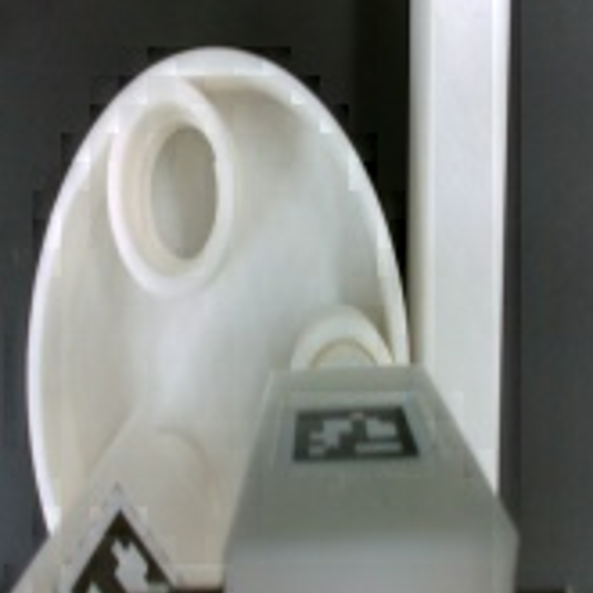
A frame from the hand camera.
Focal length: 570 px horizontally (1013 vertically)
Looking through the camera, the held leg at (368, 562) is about 7.4 centimeters away.
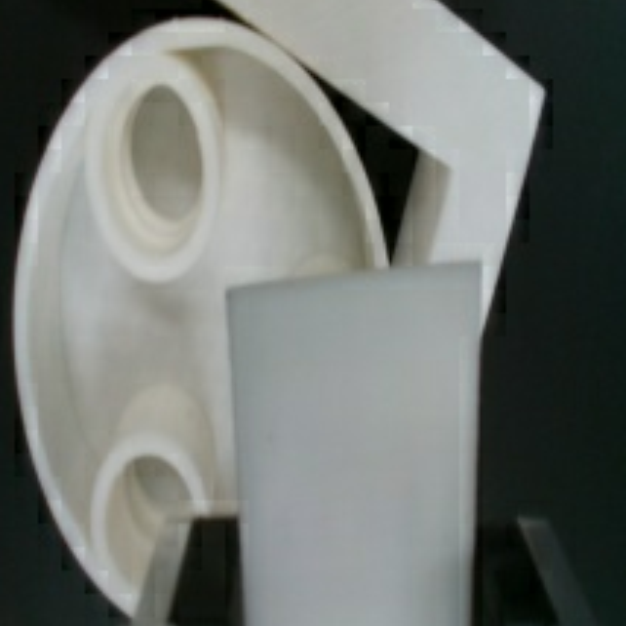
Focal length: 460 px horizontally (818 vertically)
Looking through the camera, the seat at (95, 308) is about 14.4 centimeters away.
